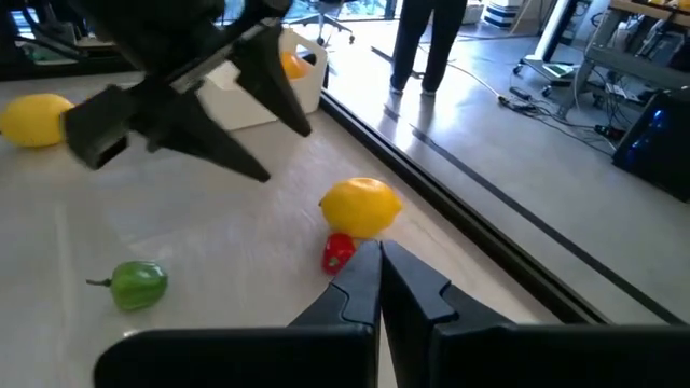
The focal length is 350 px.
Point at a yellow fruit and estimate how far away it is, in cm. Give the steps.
Location: (360, 203)
Edge pixels: (331, 227), (388, 186)
Size in the image = √((388 − 331)² + (227 − 186)²) = 70 px
True size ≈ 6.2 cm
Depth = focal length × true size ÷ size in the image = 350 × 6.2 ÷ 70 = 31.0 cm
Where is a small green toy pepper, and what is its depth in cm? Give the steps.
Location: (137, 283)
Edge pixels: (120, 264), (141, 308)
Size in the image = √((141 − 120)² + (308 − 264)²) = 49 px
True size ≈ 3.4 cm
Depth = focal length × true size ÷ size in the image = 350 × 3.4 ÷ 49 = 24.3 cm
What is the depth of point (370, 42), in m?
3.570
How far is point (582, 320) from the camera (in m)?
0.273
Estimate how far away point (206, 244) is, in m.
0.300
